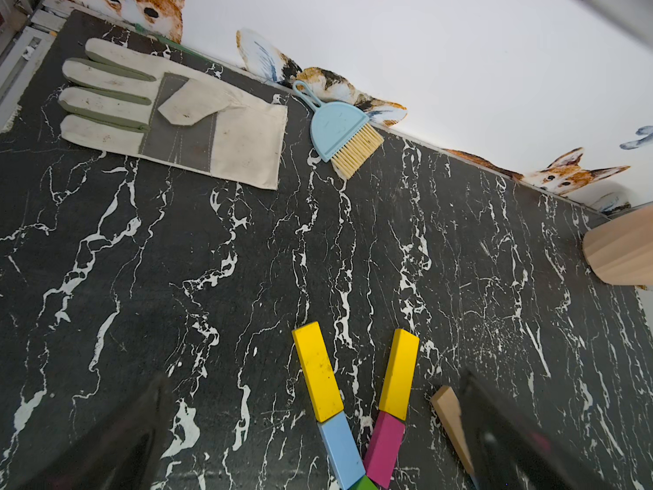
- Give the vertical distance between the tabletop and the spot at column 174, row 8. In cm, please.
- ~2.5 cm
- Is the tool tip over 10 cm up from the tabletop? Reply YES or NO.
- YES
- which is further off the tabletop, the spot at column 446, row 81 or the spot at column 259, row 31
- the spot at column 446, row 81
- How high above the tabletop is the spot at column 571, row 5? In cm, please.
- ~22.8 cm
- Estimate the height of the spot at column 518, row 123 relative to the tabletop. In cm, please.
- ~8.1 cm
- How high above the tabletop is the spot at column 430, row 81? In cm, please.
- ~8.0 cm
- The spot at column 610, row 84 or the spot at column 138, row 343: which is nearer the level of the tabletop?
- the spot at column 138, row 343
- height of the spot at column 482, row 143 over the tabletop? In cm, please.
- ~2.1 cm
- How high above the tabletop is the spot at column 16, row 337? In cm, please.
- ~0.0 cm
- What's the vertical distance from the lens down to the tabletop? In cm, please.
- ~34.0 cm
